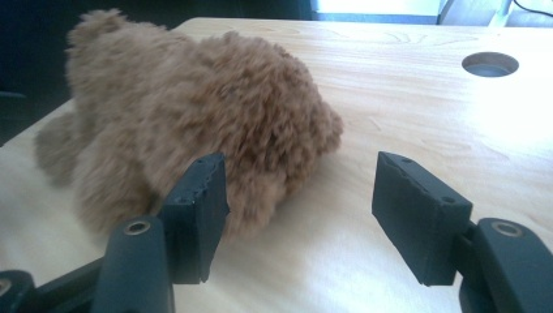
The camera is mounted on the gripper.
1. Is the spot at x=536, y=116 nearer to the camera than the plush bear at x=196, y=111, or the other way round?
the plush bear at x=196, y=111
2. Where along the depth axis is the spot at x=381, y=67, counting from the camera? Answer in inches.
approximately 13.3 in
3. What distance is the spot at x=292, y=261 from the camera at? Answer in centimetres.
approximately 20.1 cm
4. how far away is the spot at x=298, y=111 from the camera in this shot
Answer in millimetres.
approximately 198 mm
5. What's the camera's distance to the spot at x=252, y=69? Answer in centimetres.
approximately 18.6 cm
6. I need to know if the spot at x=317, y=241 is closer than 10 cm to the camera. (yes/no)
no
